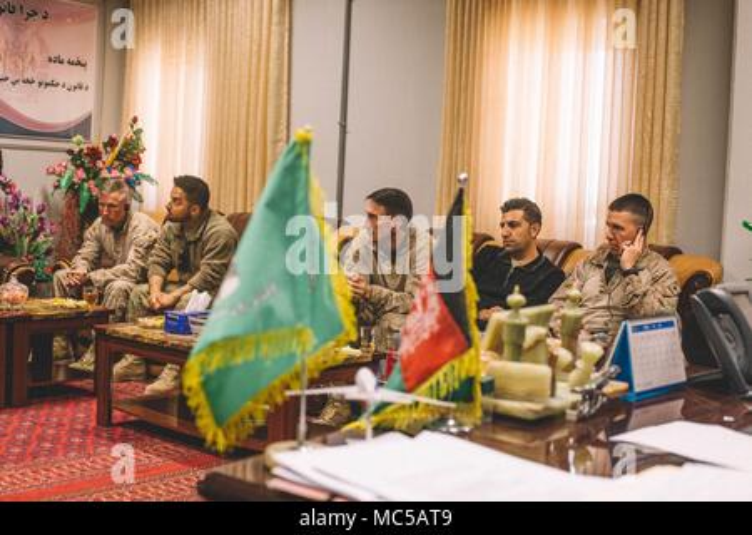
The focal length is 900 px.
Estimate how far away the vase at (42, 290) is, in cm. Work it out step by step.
Edges: (30, 291), (54, 291)
Real size ≈ 16.7 cm
Size in the image = 54 - 30 = 24 px
Depth = focal length * real size / size in the image = 900 * 16.7 / 24 = 626.2 cm
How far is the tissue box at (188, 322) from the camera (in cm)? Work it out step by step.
Edges: (163, 319), (207, 319)
Real size ≈ 17.8 cm
Size in the image = 207 - 163 = 44 px
Depth = focal length * real size / size in the image = 900 * 17.8 / 44 = 364.1 cm
